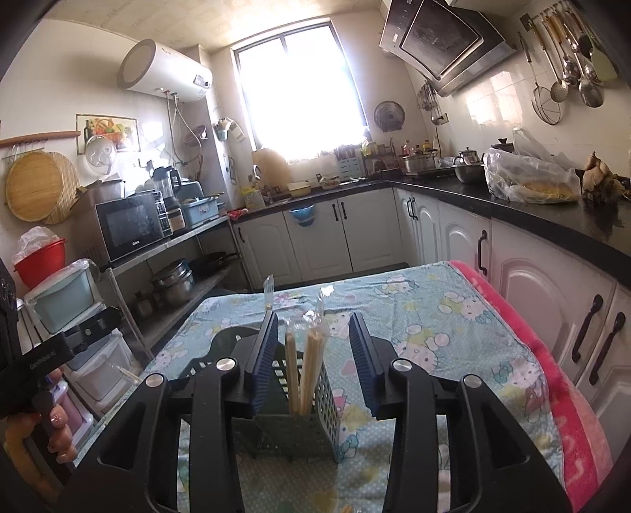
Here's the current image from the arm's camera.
Prompt: How far does the surface at (297, 114) lie from the point of view of this shot? Tell me briefly.
Response: The distance from the camera to the surface at (297, 114) is 2.1 m.

Prompt: How far does the surface at (518, 251) lie from the point of view of this shot? Tell me briefly.
Response: The distance from the camera to the surface at (518, 251) is 0.4 m.

Prompt: How far does the surface at (275, 157) lie from the point of view of this shot? Tell me briefly.
Response: The distance from the camera to the surface at (275, 157) is 2.2 m.

Prompt: How far does the surface at (189, 327) lie from the point of view of this shot? Tell me briefly.
Response: The distance from the camera to the surface at (189, 327) is 0.6 m.

Prompt: How far does the surface at (396, 167) lie from the point of view of this shot? Tell me briefly.
Response: The distance from the camera to the surface at (396, 167) is 1.9 m.

Prompt: How far does the surface at (126, 139) lie from the point of view of this shot? Tell me briefly.
Response: The distance from the camera to the surface at (126, 139) is 1.1 m.

Prompt: Depth estimate for the surface at (175, 146), please. Tell me briefly.
Response: The estimated depth of the surface at (175, 146) from the camera is 1.7 m.

Prompt: Could you work out the distance between the surface at (297, 114) and the surface at (175, 146)? Tell me briefly.
Response: The real-world distance between the surface at (297, 114) and the surface at (175, 146) is approximately 1.2 m.

